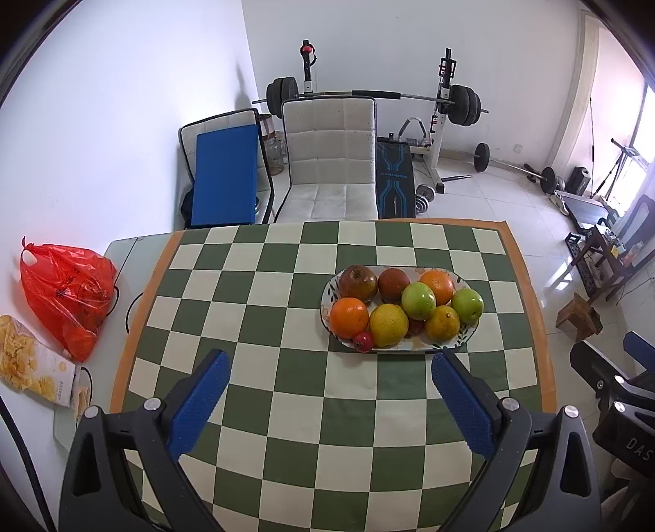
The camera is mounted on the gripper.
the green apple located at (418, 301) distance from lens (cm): 34
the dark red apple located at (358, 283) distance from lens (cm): 38
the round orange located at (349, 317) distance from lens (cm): 35
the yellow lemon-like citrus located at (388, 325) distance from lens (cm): 34
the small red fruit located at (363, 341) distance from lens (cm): 34
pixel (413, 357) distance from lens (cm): 37
